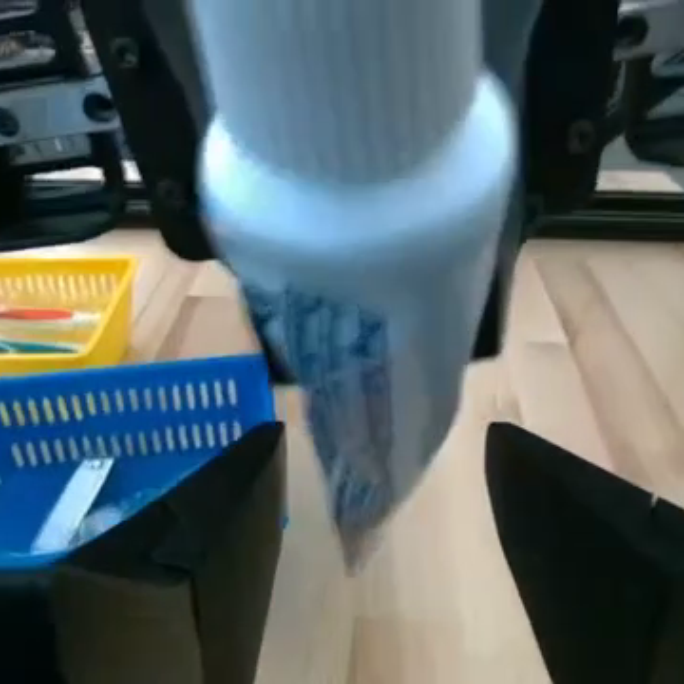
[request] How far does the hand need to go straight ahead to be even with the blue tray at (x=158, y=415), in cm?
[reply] 18.8cm.
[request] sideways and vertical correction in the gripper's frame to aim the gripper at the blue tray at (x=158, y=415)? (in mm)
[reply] 101mm to the left and 85mm down.
